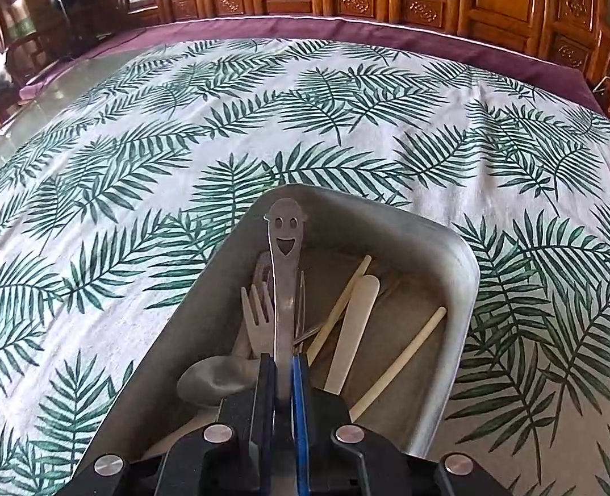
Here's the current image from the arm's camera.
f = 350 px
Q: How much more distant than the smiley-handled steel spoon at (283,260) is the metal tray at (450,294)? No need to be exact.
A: 3 centimetres
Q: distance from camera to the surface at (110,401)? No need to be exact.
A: 17 centimetres
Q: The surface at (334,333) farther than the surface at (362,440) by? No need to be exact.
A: 11 centimetres
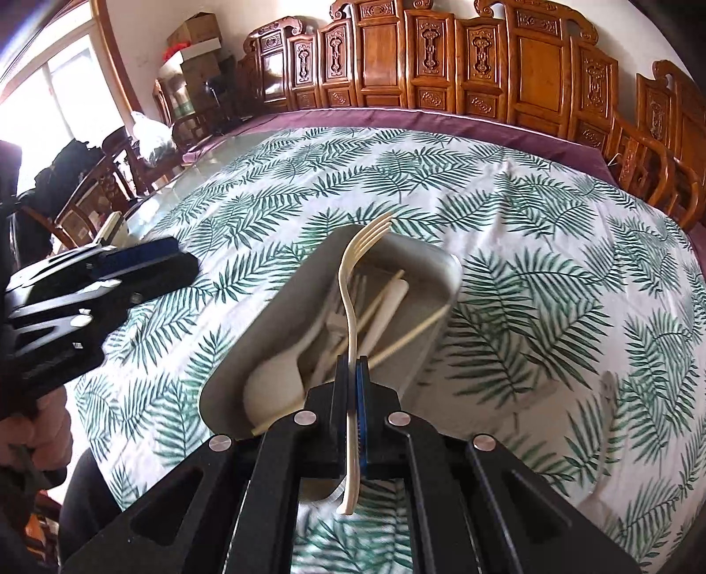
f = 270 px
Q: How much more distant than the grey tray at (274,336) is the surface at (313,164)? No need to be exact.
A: 24 centimetres
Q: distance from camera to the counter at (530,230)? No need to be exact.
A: 27 centimetres
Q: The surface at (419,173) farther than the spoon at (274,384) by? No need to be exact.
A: 18 centimetres
